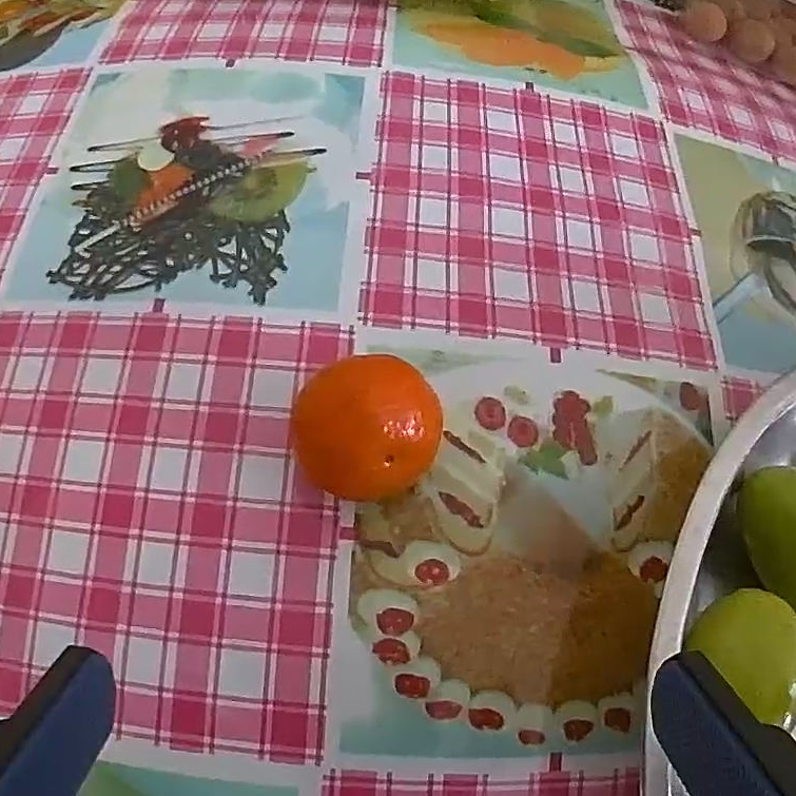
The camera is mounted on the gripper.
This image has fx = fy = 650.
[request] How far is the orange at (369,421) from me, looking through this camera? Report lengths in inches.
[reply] Approx. 5.7 in
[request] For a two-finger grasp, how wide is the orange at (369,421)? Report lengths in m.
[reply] Approx. 0.035 m
